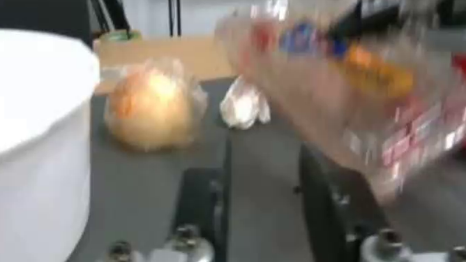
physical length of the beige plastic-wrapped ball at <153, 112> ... 9.6 cm
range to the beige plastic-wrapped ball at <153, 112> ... 34.5 cm
